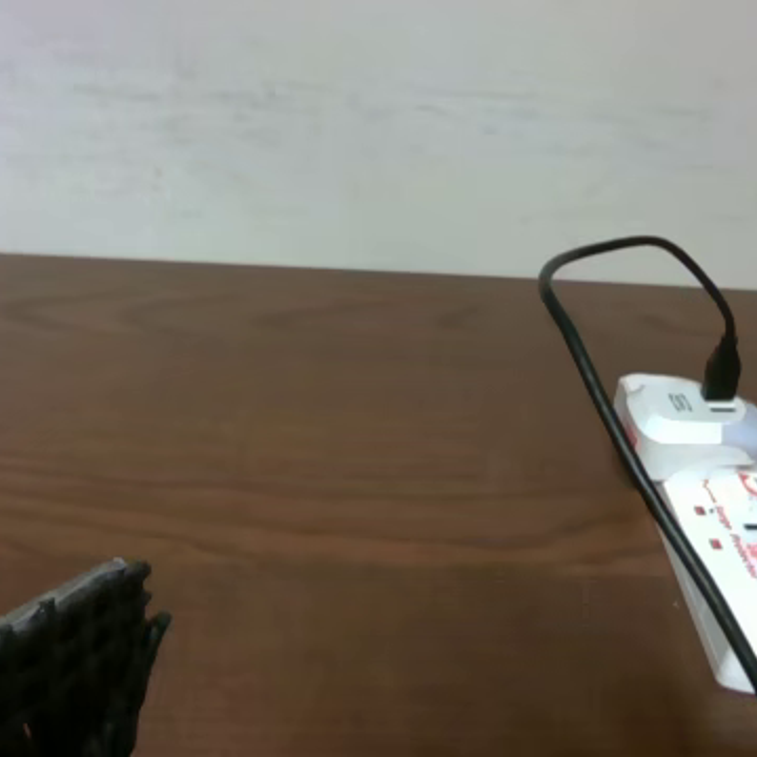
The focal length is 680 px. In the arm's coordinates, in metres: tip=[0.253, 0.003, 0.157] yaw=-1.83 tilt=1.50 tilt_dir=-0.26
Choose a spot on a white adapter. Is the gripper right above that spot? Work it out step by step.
White adapter: pixel (699, 438)
Going straight down, the gripper lands: below the image
Error right in the image ≈ 0.119 m
Error up in the image ≈ 0.223 m
Image right, in the arm's axes = (cos(yaw), sin(yaw)) = (cos(-1.83), sin(-1.83)) = (-0.256, -0.967)
Image up, in the arm's axes = (-sin(yaw), cos(yaw)) = (0.967, -0.256)
Move = error right · image right + error up · image up = 0.119 · (-0.256, -0.967) + 0.223 · (0.967, -0.256) = (0.185, -0.172) m
New position = tip + move = (0.253, 0.003) + (0.185, -0.172) = (0.438, -0.169) m
Distance to move = √(0.185² + (-0.172)²) = 0.253 m
Lined up (within 0.02 m)? 0.253 ≥ 0.02, so no
